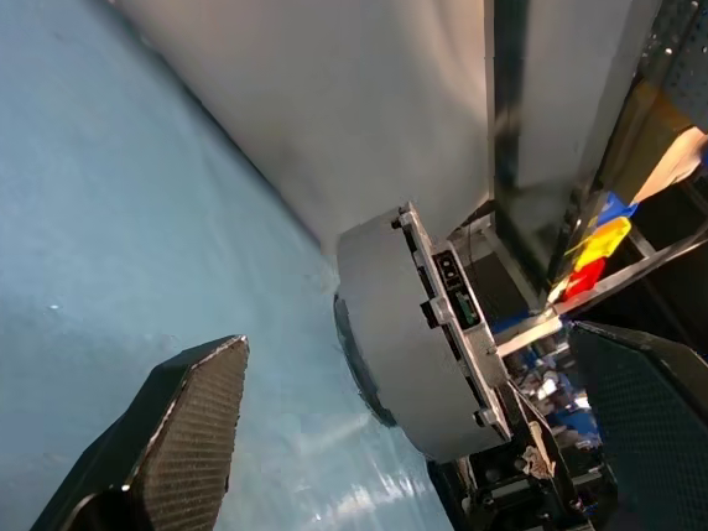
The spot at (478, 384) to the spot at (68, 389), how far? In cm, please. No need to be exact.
Approximately 15 cm.
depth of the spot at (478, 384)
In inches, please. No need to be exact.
Depth: 5 in.
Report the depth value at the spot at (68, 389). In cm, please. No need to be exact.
It's 18 cm away.
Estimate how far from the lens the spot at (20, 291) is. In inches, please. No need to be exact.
It's 7 in away.
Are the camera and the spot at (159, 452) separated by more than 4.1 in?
No.
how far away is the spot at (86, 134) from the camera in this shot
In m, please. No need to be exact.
The spot at (86, 134) sits about 0.30 m away.
